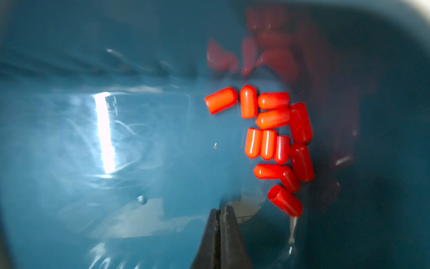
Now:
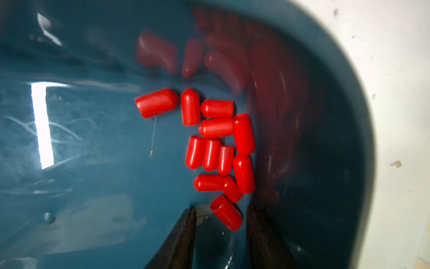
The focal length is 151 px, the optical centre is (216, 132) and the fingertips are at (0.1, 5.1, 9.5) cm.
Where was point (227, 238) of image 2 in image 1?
[287, 225]
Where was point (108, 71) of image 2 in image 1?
[174, 77]
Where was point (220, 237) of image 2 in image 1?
[278, 223]
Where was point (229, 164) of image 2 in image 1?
[285, 153]
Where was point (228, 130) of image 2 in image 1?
[285, 120]
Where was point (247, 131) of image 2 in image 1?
[303, 119]
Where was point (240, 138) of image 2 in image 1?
[297, 127]
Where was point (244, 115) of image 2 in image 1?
[300, 104]
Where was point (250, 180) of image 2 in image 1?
[309, 168]
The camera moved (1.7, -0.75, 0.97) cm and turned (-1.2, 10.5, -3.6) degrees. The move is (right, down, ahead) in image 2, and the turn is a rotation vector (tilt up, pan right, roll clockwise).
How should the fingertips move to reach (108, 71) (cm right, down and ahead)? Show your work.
Same point in image 1: (174, 77)
Lens distortion: small
Corrected for the turn = (174, 77) rotated by (1.2, -10.5, 3.6) degrees = (146, 66)
Shift in x = 146 − 108 = 38 px
Pixels from centre = 146 − 216 = -70 px
Depth = (focal length × move right − pixels from centre × move ahead) ÷ shift = (151 × 1.7 − (-70) × 0.97) ÷ 38 = (256.7 − (-67.9)) ÷ 38 = 324.6 ÷ 38 = 8.5 cm
Right of the camera ≈ -6.1 cm
Down from the camera ≈ -3.3 cm
From the fingertips = (right, down, depth) − fingertips = (-6.1, -3.3, 8.5) − (0.1, 5.1, 9.5) = (-6.2, -8.4, -1.0) cm
If I closed now, would that point be between the fingertips? no
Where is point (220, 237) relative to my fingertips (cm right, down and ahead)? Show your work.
Same point in image 1: (278, 223)
Lens distortion: small
Corrected for the turn = (278, 223) rotated by (1.2, -10.5, 3.6) degrees = (242, 217)
Shift in x = 242 − 220 = 22 px
Pixels from centre = 242 − 216 = 26 px
Depth = (focal length × move right − pixels from centre × move ahead) ÷ shift = (151 × 1.7 − 26 × 0.97) ÷ 22 = (256.7 − 25.22) ÷ 22 = 231.48 ÷ 22 = 10.5 cm
Right of the camera ≈ 0.3 cm
Down from the camera ≈ 6.8 cm
From the fingertips = (right, down, depth) − fingertips = (0.3, 6.8, 10.5) − (0.1, 5.1, 9.5) = (0.2, 1.7, 1.0) cm
If I closed now, would that point be between the fingertips? no
